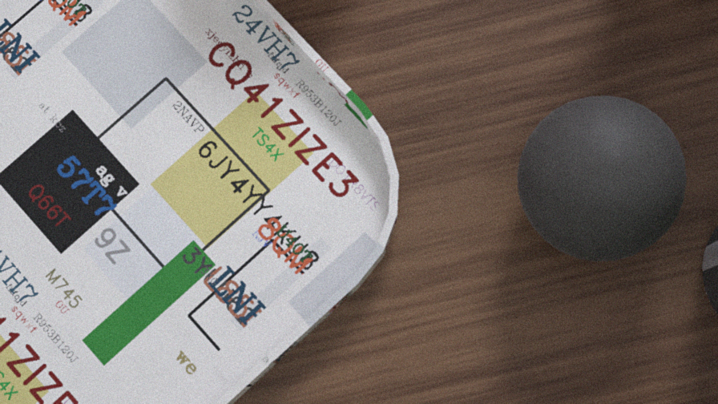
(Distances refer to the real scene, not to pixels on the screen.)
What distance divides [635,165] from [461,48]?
0.312ft

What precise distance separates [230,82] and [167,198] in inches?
1.93

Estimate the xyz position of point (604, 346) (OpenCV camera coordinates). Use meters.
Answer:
(0.088, 0.052, 0.420)

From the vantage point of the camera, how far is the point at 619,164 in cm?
37.3

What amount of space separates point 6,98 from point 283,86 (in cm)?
10.4

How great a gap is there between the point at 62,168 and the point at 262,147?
0.246ft

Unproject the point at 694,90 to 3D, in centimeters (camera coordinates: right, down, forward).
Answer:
(12.5, -4.2, 43.5)

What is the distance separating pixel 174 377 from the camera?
420 millimetres

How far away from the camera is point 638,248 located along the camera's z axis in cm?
38.9

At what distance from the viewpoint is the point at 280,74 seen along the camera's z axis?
438 mm

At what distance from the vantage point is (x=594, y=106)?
1.270 feet

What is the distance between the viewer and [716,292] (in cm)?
40.5

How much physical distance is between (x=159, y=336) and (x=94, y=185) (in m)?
0.061

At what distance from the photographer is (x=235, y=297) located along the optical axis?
42.5 cm

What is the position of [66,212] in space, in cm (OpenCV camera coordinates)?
(-10.8, 0.4, 43.2)

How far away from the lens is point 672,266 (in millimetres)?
424

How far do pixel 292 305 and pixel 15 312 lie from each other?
0.332ft

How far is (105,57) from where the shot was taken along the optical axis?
44.2cm
